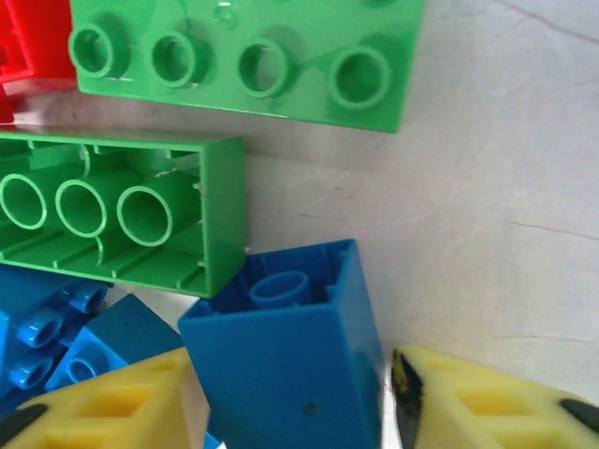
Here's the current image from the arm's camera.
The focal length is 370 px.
1. What depth would a depth sensor at the camera report for pixel (286, 281) in inches?
3.2
2. Need depth of pixel (579, 294) from the camera. Report lengths in inches.
3.1
3. Tell me how far into the scene pixel (507, 223) sits, measured from the camera. Report lengths in inches.
3.1
4. How far from the camera would you say pixel (88, 202) is in inches?
3.3
5. From the viewpoint of this shot, is pixel (102, 283) under 7 inches away?
Yes.
6. Guess how far pixel (268, 145) is from the lens. Report lengths in inches.
3.4
